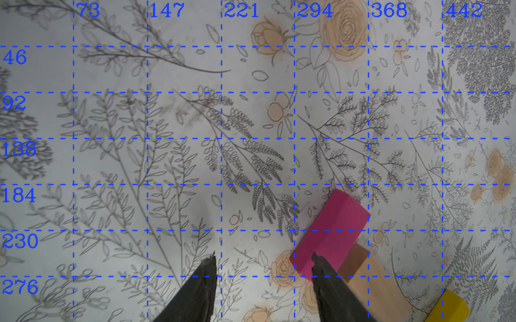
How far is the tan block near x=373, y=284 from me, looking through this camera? 146 mm.
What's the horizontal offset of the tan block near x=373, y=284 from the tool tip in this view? Right: 92 mm.
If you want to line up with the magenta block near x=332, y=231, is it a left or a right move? Right.
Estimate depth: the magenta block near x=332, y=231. 122 mm.
